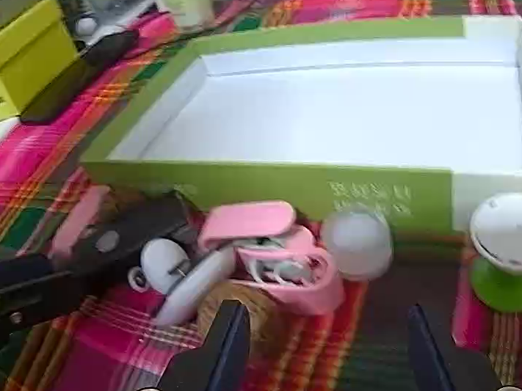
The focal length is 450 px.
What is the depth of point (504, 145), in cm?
21.8
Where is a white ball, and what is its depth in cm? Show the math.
Pixel: (358, 243)
Edges: (342, 211), (380, 275)
Size in the image = sqrt((380 - 342)**2 + (275 - 211)**2) = 74 px
Actual size ~ 3.0 cm
Depth = focal length * actual size / size in the image = 450 * 3.0 / 74 = 18.2 cm
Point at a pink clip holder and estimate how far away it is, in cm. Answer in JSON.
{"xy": [280, 254], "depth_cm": 17.9}
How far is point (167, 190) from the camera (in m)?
0.239
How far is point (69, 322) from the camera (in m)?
0.196
